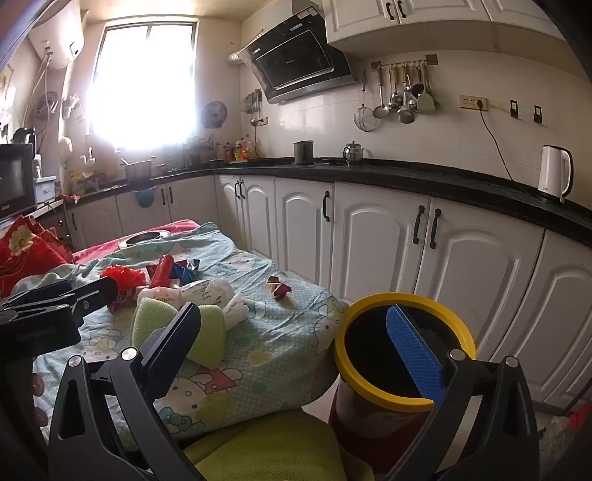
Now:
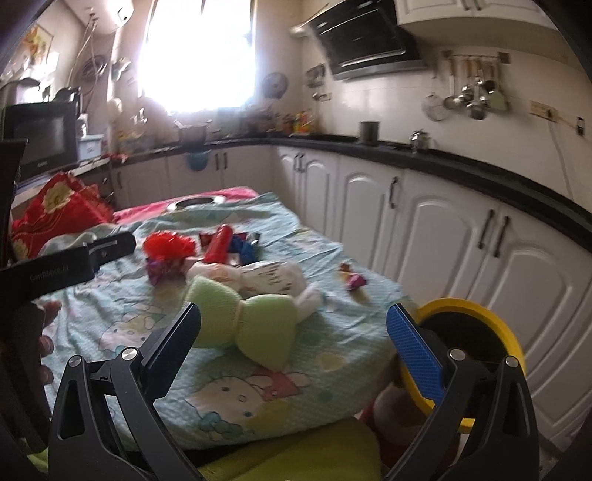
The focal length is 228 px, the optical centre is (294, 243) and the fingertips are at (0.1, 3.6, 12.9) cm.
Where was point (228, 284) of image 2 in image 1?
[169, 303]
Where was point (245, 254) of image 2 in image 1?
[185, 278]
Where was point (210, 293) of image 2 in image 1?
[155, 311]
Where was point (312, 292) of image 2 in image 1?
[237, 300]
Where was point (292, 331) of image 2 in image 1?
[223, 335]
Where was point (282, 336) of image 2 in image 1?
[214, 339]
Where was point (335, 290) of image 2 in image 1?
[264, 300]
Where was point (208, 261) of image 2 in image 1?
[152, 286]
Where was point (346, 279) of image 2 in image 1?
[273, 289]
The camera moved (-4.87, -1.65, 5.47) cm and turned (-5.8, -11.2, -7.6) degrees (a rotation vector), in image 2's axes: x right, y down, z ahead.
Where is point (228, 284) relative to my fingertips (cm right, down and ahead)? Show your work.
Match in image 1: (169, 303)
Lens distortion: too large to triangulate
Estimated depth ≈ 27.9 cm
Right of the camera ≈ -8.5 cm
Down from the camera ≈ 5.3 cm
Offset = (right, down, depth) - fingertips = (-8.5, 5.3, 27.9) - (0.1, 3.6, 12.9) = (-8.6, 1.7, 15.0) cm
If I closed now, would that point be between the fingertips? no
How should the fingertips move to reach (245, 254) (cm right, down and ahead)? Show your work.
Match in image 1: (185, 278)
Lens distortion: too large to triangulate
Estimated depth ≈ 37.2 cm
Right of the camera = (x - centre x) × depth / focal length = (245 - 294) × 37.2 / 228 = -8.0 cm
Down from the camera = (y - centre y) × depth / focal length = (254 - 243) × 37.2 / 228 = 1.8 cm
Offset = (right, down, depth) - fingertips = (-8.0, 1.8, 37.2) - (0.1, 3.6, 12.9) = (-8.1, -1.8, 24.3) cm
If I closed now, would that point be between the fingertips? no
